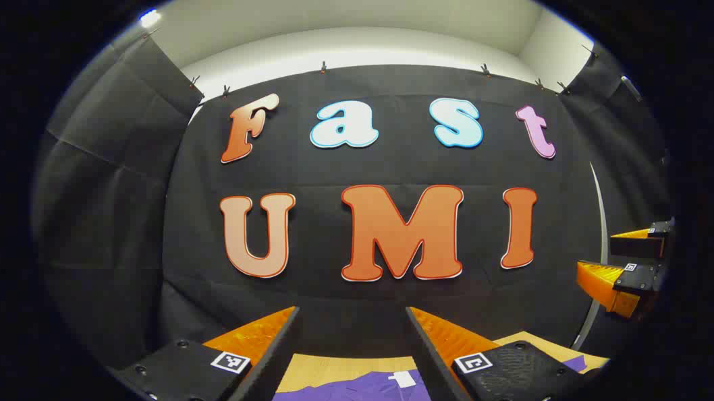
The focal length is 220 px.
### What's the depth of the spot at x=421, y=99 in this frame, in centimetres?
77.8 cm

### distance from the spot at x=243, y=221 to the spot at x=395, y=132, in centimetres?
66.3 cm

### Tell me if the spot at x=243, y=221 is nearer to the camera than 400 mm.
no

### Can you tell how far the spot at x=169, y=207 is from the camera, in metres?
0.725 m

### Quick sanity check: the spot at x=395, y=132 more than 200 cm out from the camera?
no

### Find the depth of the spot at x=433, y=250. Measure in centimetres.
61.0 cm

